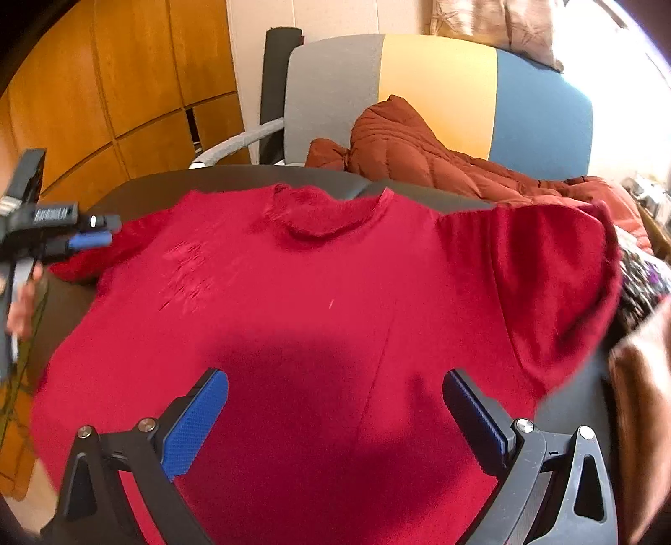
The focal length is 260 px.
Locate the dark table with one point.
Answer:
(565, 402)

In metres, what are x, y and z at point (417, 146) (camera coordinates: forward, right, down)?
(0.510, 0.196, -0.343)

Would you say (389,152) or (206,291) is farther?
(389,152)

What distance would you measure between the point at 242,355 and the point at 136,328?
0.11 metres

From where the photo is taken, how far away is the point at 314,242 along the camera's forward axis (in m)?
0.23

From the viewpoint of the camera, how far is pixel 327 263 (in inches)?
8.18

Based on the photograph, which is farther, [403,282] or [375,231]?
[375,231]

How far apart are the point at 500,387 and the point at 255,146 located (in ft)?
5.13

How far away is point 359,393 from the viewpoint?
0.14 meters

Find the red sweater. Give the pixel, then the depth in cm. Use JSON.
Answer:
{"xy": [318, 318], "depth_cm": 17.2}

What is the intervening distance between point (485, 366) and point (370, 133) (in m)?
0.56

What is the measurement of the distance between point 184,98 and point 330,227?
122.3 cm

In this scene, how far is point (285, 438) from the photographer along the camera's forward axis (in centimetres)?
11.9

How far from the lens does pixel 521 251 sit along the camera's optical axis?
6.40 inches

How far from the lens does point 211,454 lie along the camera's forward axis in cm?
11.1

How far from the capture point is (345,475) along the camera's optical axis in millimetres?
105

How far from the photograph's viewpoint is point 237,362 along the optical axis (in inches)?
6.00

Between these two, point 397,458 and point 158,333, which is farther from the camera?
point 158,333

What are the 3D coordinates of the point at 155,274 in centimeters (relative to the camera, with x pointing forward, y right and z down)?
(21.9, -18.4, -1.9)
